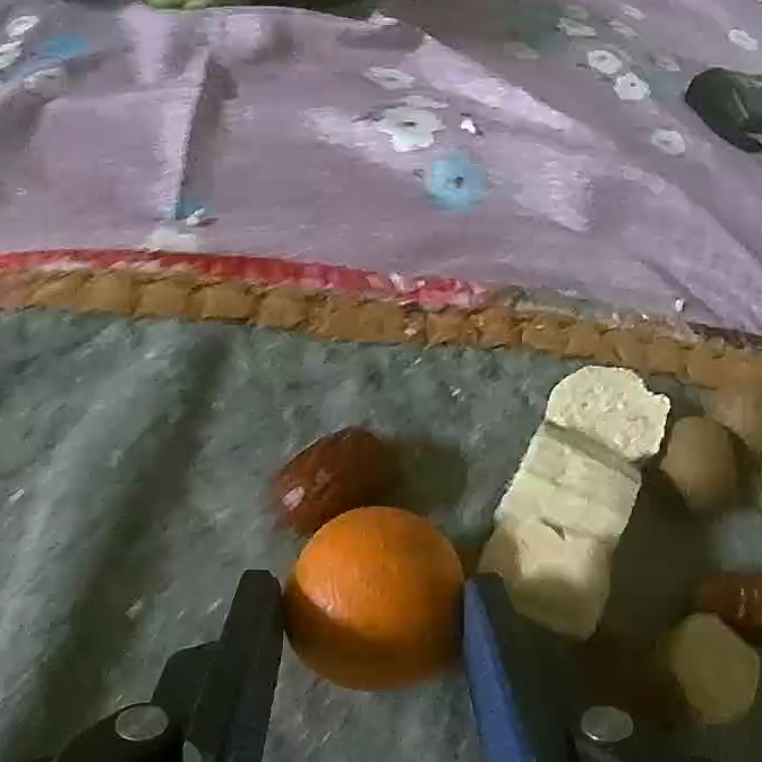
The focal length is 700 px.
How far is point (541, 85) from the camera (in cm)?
27.7
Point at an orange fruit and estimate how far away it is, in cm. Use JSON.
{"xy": [374, 587], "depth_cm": 11.3}
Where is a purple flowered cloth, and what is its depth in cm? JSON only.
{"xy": [505, 126], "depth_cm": 22.8}
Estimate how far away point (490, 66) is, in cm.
28.0
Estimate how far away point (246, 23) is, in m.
0.250
